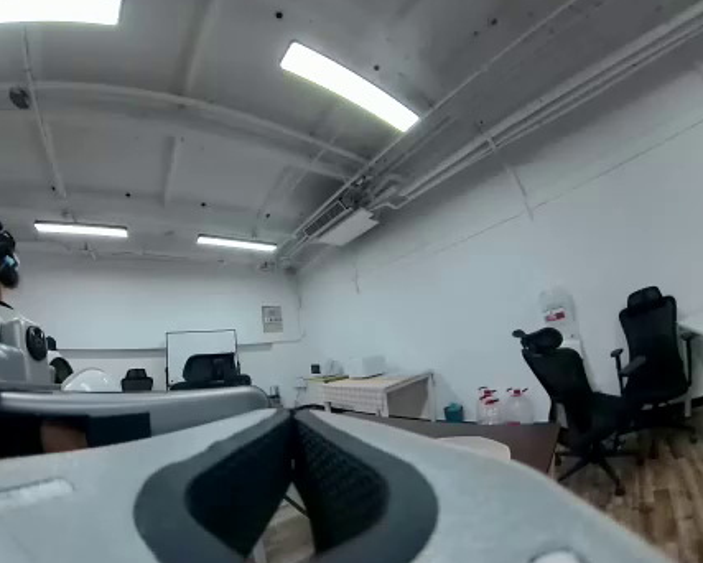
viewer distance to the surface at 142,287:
3.5 meters.
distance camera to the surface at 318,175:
3.6 meters.
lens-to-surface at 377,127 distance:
3.1 meters.
